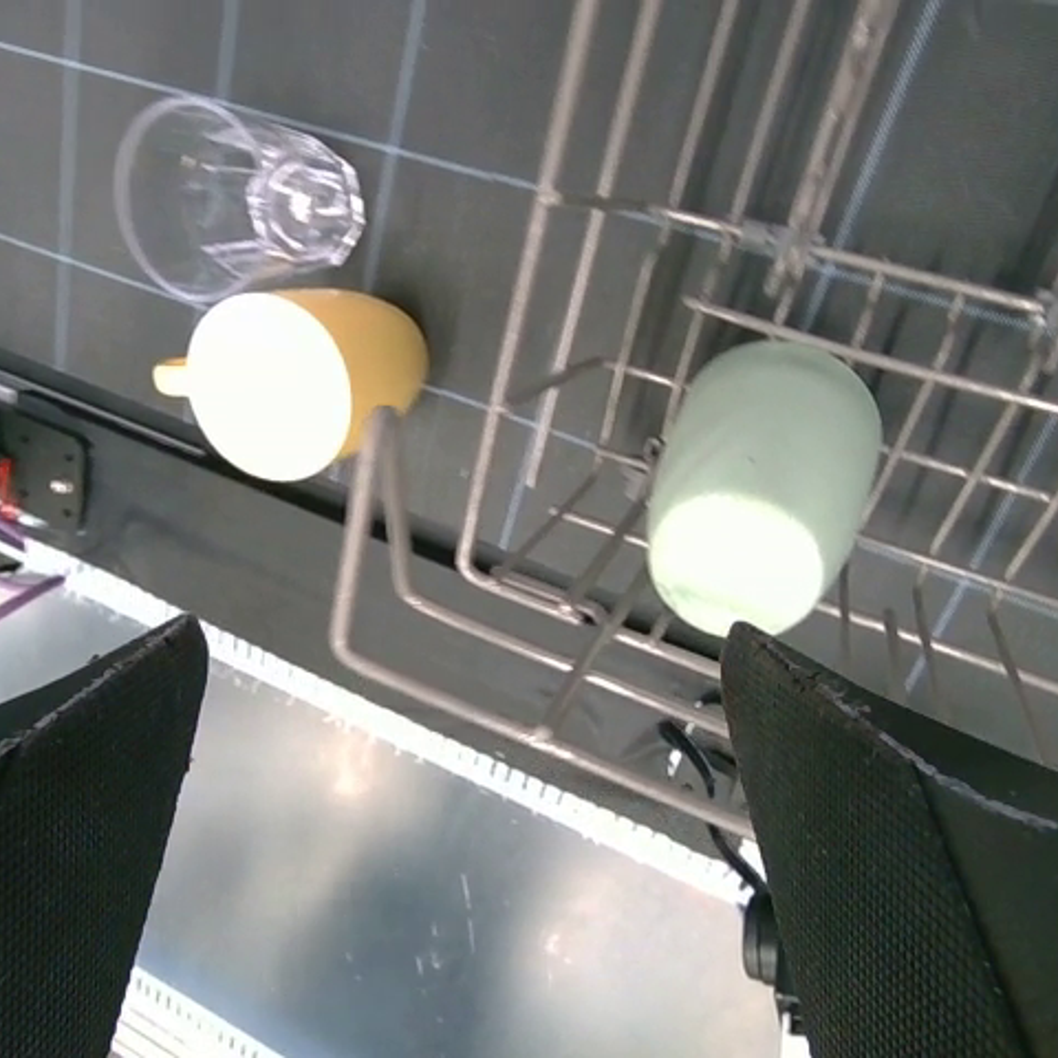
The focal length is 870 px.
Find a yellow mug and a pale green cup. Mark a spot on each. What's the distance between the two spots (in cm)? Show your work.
Yellow mug: at (285, 373), depth: about 36.4 cm
Pale green cup: at (765, 472), depth: about 25.5 cm
Gap across the image: about 17.4 cm
Depth gap = 36.4 - 25.5 = 10.9 cm
Total distance = sqrt(gap across the image^2 + depth gap^2) = sqrt(17.4^2 + 10.9^2) = 20.5 cm
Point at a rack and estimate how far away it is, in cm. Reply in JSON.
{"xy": [962, 607], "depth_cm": 38.3}
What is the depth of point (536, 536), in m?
0.351
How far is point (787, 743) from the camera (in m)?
0.115
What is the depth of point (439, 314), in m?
0.438
